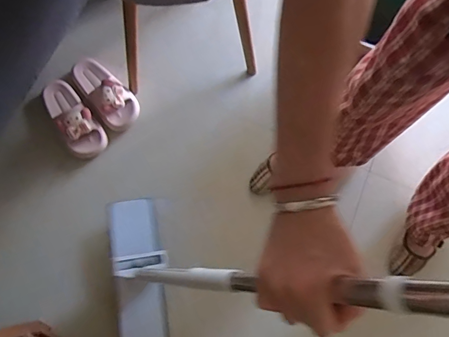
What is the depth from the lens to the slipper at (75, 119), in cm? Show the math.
Edge pixels: (45, 86), (98, 155)
True size across the view ~ 23.5 cm
Size in pixels = sqrt((98 - 45)**2 + (155 - 86)**2) = 87 px
Focal length ~ 380 px
Depth = focal length * true size / size in pixels = 380 * 23.5 / 87 = 102.6 cm
